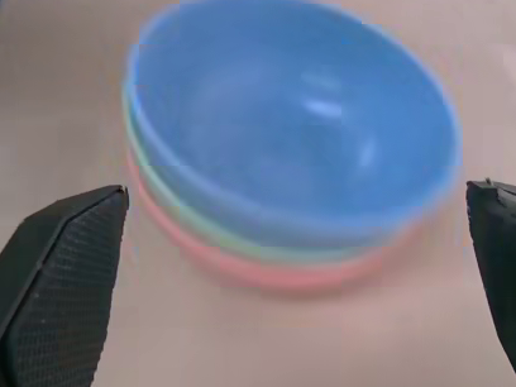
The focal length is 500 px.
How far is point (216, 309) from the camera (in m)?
0.212
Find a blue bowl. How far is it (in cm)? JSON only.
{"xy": [287, 119], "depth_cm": 26.5}
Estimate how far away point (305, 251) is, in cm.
18.0
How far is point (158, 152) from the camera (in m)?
0.178
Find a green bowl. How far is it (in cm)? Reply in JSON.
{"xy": [223, 239], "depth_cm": 18.2}
